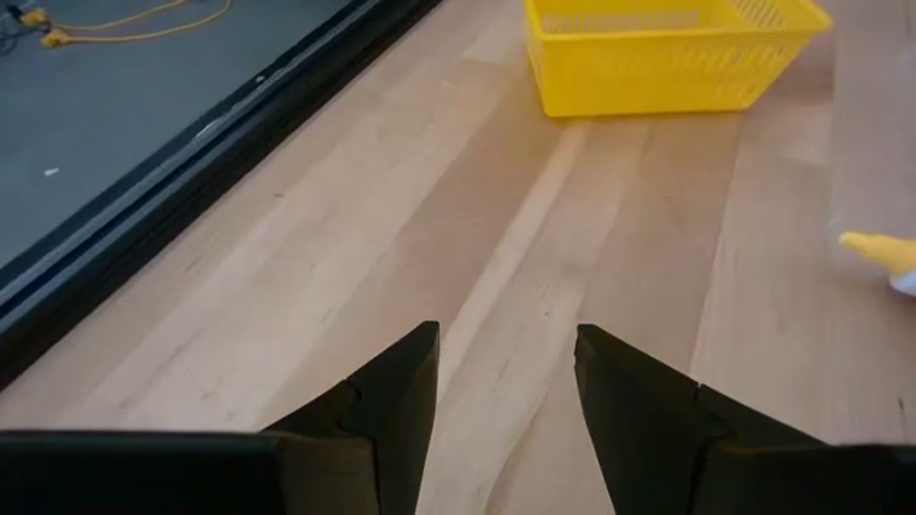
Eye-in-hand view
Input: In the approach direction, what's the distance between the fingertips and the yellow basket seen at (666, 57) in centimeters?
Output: 16.7 centimetres
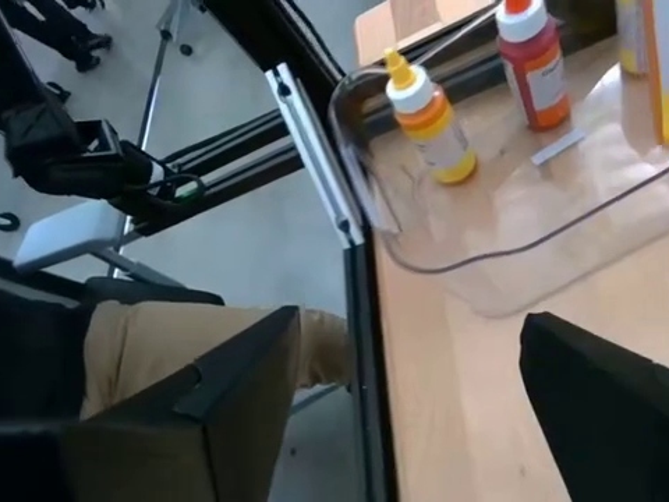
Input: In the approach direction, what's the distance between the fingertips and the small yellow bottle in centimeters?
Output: 20.9 centimetres
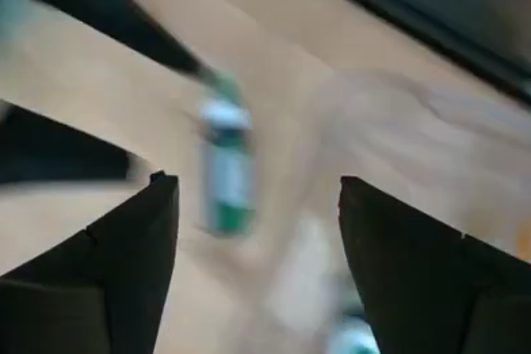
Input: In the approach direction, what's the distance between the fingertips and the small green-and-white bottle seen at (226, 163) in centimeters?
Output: 21.4 centimetres
